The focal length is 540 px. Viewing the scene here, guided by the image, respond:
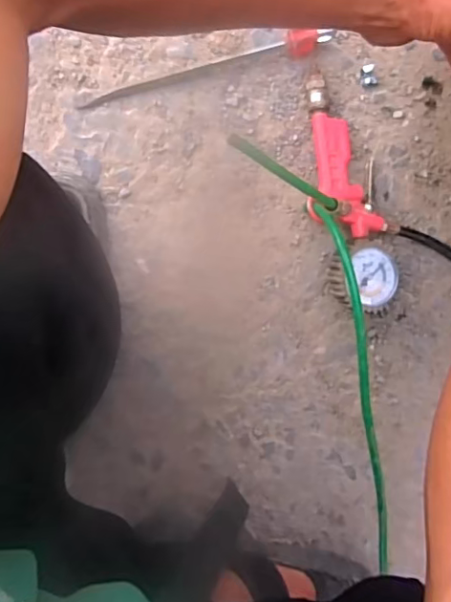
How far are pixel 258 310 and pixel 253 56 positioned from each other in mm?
266

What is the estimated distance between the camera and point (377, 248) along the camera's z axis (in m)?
0.519

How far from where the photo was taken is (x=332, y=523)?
0.649 meters

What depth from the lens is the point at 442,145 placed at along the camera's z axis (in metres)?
0.517

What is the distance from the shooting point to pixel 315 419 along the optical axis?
24.38 inches

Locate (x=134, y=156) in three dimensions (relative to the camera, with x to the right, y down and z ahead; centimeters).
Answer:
(-9.6, -16.1, 55.8)

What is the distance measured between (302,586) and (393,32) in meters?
0.556

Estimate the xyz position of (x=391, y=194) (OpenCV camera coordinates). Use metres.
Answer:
(0.176, -0.117, 0.540)

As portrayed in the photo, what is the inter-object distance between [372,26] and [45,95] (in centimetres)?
37.1

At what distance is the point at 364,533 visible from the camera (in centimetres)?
64.2

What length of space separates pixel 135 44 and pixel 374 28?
11.57 inches

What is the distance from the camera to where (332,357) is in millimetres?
593

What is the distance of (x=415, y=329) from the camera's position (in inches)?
22.75

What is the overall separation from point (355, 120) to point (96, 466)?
1.554ft

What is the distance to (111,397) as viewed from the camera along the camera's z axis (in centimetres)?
63.0

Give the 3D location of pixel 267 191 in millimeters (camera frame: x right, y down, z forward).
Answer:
(46, -121, 548)

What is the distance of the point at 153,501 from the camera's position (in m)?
0.662
